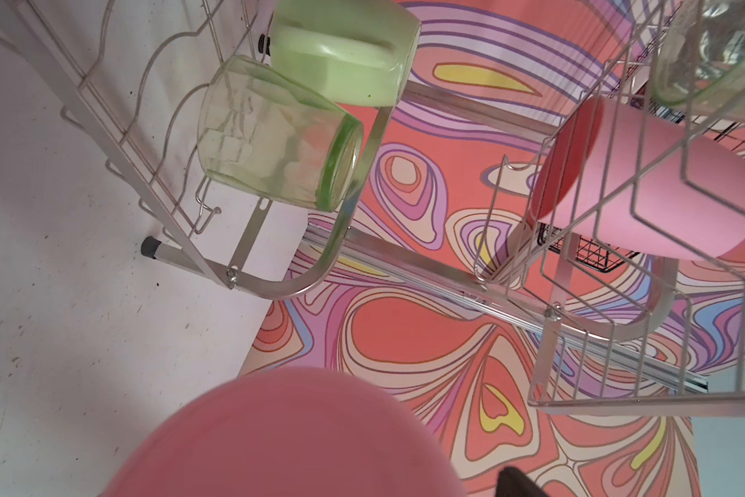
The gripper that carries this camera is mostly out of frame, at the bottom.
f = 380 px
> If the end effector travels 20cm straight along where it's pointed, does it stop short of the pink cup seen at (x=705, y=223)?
No
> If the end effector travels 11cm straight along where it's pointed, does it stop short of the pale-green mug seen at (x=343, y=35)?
Yes
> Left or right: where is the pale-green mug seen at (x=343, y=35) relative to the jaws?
Right
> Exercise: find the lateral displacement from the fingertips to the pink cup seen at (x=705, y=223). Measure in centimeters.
Right 21.8cm
